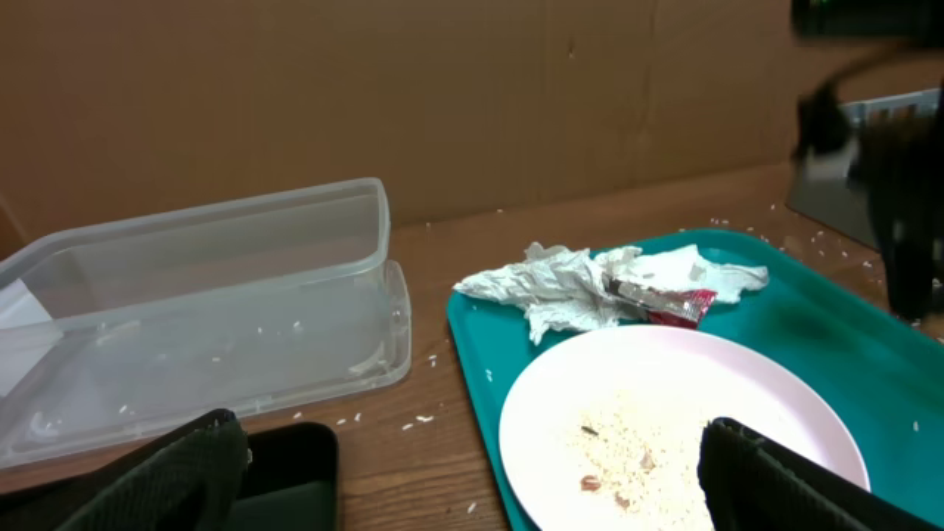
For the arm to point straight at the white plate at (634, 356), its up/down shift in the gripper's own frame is 0.128 meters down.
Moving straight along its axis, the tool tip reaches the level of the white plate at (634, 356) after 0.199 meters.
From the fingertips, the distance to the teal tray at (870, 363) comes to 0.353 meters.
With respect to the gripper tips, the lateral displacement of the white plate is 0.111 meters to the right.
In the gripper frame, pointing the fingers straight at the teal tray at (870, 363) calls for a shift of 0.269 meters to the right and 0.127 meters down.
